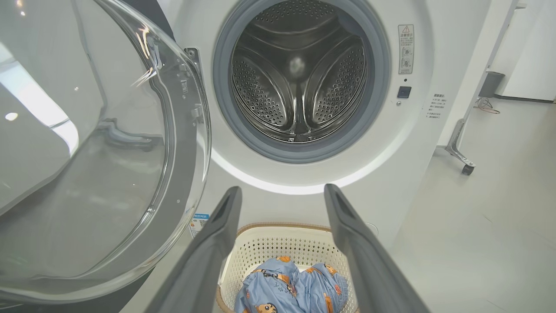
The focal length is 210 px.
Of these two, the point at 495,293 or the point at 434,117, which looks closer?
the point at 434,117

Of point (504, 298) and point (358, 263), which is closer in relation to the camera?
point (358, 263)

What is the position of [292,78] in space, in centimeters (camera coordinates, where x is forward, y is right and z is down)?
(67.5, 4.5, -29.0)

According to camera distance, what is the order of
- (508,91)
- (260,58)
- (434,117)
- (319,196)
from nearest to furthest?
(434,117)
(319,196)
(260,58)
(508,91)

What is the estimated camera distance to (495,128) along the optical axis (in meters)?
1.61

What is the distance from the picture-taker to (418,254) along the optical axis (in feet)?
2.08

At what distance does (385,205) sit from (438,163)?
2.758 ft

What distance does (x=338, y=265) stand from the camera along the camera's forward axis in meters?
0.51

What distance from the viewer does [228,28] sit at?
36.1 cm

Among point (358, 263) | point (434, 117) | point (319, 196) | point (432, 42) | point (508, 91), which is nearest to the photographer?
point (358, 263)

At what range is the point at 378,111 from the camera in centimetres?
42.4

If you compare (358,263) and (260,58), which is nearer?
(358,263)

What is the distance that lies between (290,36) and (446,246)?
80.6 cm

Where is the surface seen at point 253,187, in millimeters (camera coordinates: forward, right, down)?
(514, -60, 46)

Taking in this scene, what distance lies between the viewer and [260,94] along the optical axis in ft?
2.22

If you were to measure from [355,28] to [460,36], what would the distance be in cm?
17.3

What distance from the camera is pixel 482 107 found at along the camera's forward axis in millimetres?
2160

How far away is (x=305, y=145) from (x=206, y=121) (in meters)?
0.25

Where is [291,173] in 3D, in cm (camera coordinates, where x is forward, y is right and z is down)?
(51.1, 3.1, 1.2)

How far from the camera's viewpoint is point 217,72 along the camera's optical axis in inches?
15.83

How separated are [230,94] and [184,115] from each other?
0.500ft

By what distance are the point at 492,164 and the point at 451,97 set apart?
114.1 centimetres

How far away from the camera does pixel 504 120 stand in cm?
179.9
